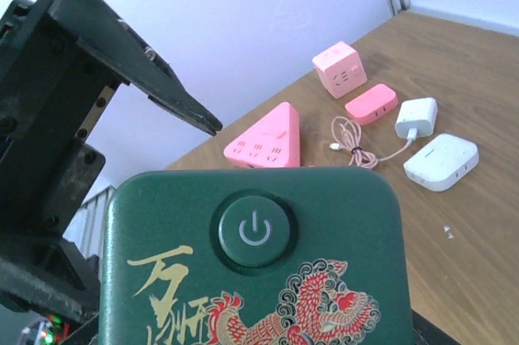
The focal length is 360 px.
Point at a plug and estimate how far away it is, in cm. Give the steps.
Location: (418, 113)
Edge pixels: (397, 120), (436, 115)
Span in pixels = √((436 − 397)² + (120 − 115)²) = 39 px
Physical span ≈ 4.5 cm
Depth = focal length × physical span ÷ span in pixels = 360 × 4.5 ÷ 39 = 41.5 cm
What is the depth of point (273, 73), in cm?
74.6
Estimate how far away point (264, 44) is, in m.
0.708
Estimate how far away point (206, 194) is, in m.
0.068
